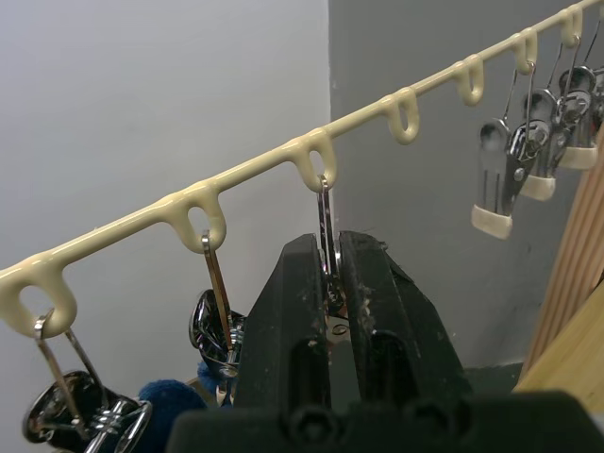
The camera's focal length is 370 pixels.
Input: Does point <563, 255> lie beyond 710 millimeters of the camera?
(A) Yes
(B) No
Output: B
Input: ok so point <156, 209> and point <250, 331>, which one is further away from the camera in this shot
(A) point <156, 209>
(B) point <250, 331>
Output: A
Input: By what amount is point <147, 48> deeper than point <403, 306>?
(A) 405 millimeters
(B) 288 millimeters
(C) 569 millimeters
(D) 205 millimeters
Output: C
